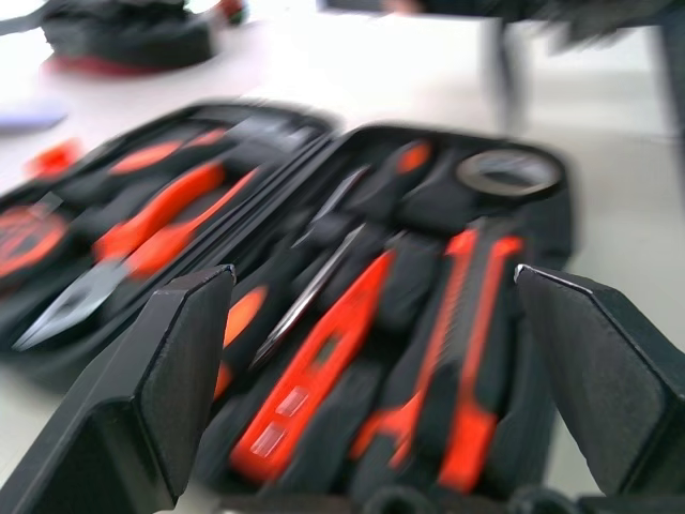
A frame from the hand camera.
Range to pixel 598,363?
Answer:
about 7.1 centimetres
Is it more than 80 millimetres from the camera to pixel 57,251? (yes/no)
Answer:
yes
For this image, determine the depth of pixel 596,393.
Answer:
about 7.2 centimetres
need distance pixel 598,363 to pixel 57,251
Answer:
about 22.7 centimetres
